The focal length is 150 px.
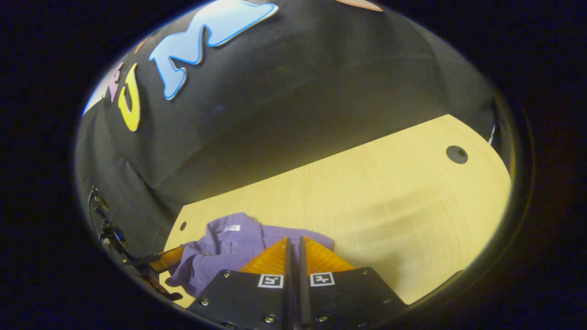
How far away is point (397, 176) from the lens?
0.711 ft

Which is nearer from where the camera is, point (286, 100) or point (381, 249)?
point (381, 249)

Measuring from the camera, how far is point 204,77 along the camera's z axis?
207 millimetres

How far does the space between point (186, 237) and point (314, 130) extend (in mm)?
567

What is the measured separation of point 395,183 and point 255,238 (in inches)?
10.88

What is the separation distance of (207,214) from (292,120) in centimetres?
42.7

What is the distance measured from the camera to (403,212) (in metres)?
0.166

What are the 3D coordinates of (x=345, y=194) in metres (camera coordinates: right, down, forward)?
(0.092, 0.053, 0.250)

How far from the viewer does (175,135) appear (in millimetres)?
317

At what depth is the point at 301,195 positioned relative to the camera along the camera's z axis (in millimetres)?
300

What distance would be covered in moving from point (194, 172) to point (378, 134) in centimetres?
55.2

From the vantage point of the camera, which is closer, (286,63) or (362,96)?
(286,63)

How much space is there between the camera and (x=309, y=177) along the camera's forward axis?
0.330 metres

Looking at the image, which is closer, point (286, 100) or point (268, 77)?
point (268, 77)

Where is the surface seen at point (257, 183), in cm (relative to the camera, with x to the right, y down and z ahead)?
(-10.4, 4.8, 41.2)

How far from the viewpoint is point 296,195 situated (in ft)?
1.007

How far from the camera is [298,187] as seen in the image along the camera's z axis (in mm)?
323

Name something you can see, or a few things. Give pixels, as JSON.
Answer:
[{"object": "garment", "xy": [220, 256]}, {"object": "cable", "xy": [90, 214]}]
